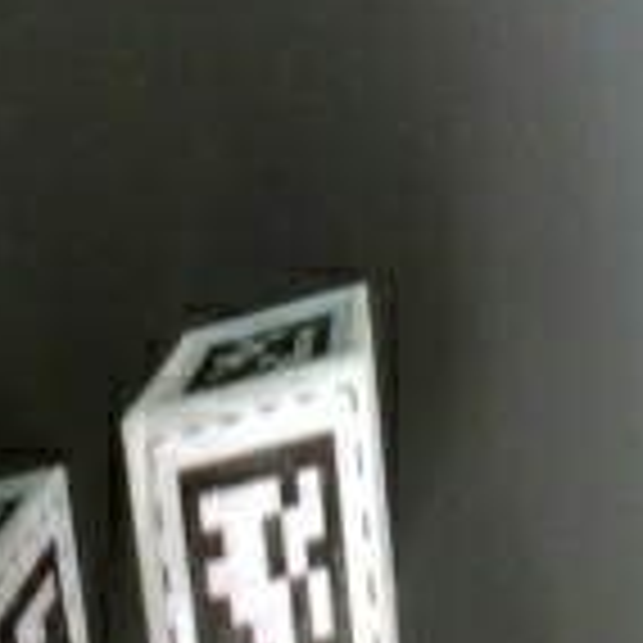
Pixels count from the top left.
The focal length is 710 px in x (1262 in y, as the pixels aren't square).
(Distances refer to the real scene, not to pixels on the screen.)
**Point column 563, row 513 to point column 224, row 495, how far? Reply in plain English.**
Straight-line distance, point column 563, row 513 to point column 224, row 495: 6.0 cm.

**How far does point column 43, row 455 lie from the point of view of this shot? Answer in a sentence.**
Looking through the camera, point column 43, row 455 is about 12.2 cm away.

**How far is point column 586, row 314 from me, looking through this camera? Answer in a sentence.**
From the look of it, point column 586, row 314 is 11.4 cm from the camera.

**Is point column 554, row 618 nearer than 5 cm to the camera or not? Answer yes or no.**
no

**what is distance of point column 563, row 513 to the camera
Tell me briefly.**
Point column 563, row 513 sits 11.8 cm from the camera.

